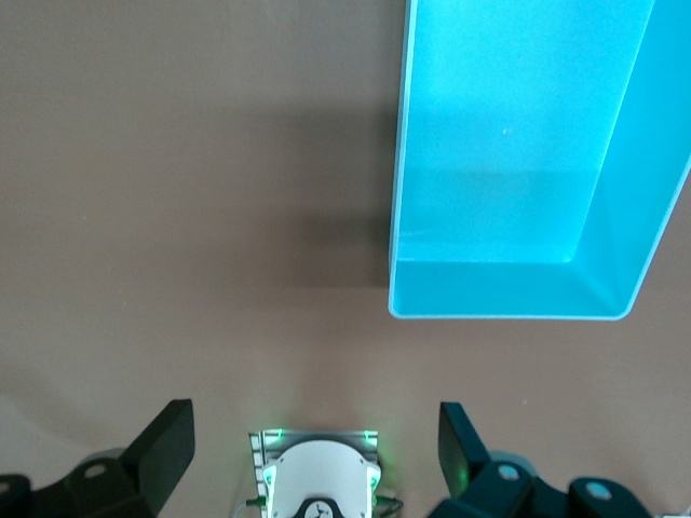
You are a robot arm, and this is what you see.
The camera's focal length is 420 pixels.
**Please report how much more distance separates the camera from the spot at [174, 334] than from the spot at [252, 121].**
12.4 centimetres

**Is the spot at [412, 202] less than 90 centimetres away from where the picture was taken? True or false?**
true

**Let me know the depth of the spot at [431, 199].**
45.8 centimetres

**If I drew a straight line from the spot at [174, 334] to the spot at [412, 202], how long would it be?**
34.8 centimetres

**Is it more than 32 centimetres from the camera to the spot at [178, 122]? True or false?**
true

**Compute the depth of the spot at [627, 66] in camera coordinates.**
39.5 centimetres

